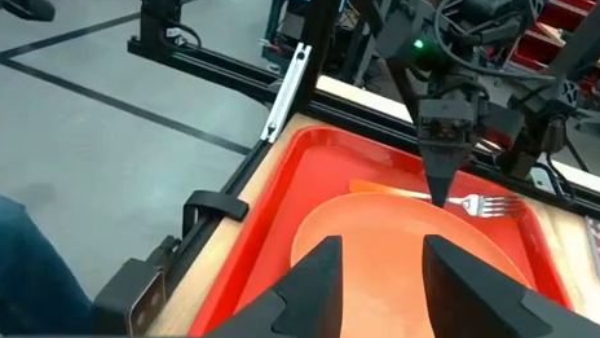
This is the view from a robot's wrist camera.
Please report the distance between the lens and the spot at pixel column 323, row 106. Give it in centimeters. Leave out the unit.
65.0
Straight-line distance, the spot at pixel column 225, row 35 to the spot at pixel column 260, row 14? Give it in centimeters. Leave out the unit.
69.4
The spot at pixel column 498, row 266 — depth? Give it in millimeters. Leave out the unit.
424
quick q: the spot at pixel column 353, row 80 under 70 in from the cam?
Nope.
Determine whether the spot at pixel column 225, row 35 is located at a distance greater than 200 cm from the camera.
Yep.
